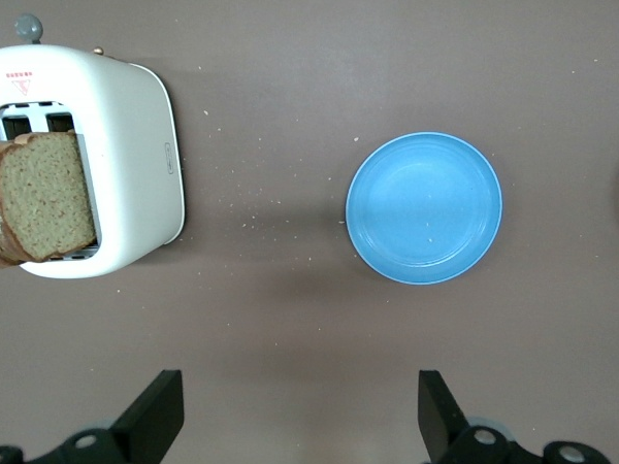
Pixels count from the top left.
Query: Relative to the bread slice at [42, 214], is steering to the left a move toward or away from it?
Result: toward
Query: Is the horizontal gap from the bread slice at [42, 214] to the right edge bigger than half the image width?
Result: yes
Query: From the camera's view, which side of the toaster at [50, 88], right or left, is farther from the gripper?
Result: left
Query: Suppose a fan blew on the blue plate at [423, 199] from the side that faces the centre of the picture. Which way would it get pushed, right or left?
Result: right
